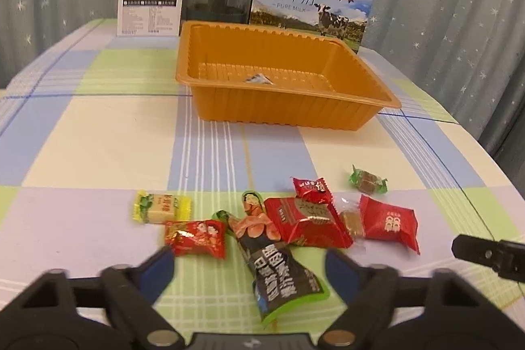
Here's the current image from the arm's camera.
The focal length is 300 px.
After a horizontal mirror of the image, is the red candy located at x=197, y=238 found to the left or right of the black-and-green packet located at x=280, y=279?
Right.
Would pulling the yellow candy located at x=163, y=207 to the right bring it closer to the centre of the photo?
Yes.
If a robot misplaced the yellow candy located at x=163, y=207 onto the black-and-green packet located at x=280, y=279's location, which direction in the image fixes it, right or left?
Left.
